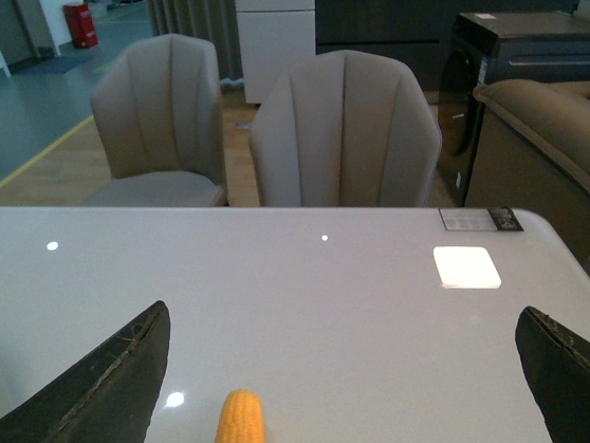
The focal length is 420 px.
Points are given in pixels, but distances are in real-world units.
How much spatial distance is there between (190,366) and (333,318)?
193mm

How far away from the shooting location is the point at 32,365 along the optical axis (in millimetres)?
514

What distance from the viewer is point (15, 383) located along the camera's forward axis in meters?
0.491

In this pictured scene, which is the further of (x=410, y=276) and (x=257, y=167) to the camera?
(x=257, y=167)

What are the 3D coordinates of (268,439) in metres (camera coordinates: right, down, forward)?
(-0.026, 0.214, 0.411)

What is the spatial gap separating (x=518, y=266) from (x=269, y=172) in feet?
2.005

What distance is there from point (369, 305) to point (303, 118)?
1.979 feet

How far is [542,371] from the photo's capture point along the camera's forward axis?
0.087m

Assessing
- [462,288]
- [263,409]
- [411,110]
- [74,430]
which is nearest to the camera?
[74,430]

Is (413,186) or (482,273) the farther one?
(413,186)

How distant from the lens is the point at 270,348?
52.4cm

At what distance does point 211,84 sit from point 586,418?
1360 mm

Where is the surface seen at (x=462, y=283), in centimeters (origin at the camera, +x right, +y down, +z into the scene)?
(25.0, 9.3, 61.8)

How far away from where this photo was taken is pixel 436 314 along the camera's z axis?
0.568 metres

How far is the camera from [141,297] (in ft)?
2.038

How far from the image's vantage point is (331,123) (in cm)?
106.6

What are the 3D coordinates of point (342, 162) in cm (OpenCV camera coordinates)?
(12.5, -15.7, 111.3)

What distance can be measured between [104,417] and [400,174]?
1054 mm

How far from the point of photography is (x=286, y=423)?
1.403ft

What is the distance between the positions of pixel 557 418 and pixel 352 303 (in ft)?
1.691

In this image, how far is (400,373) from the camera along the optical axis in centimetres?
48.6

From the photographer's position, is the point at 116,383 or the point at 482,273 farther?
the point at 482,273

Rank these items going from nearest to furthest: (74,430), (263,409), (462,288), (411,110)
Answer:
(74,430) < (263,409) < (462,288) < (411,110)
